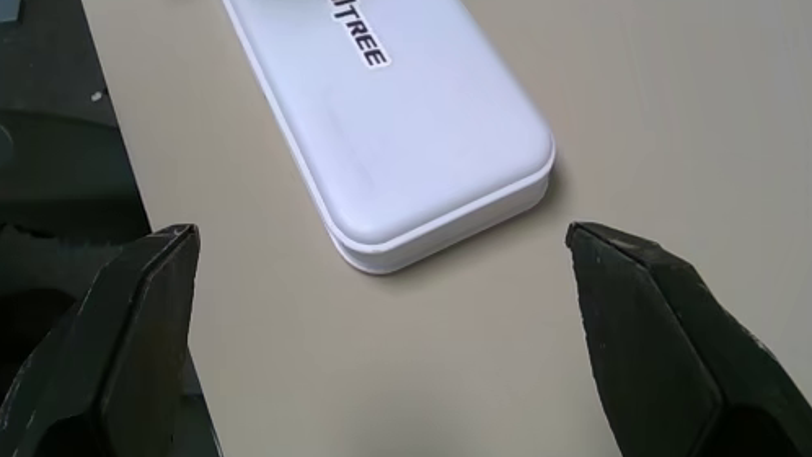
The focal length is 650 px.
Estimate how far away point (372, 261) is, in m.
0.231
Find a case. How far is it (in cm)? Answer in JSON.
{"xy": [392, 80], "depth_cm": 24.7}
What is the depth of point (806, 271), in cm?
21.3
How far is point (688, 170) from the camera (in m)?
0.235
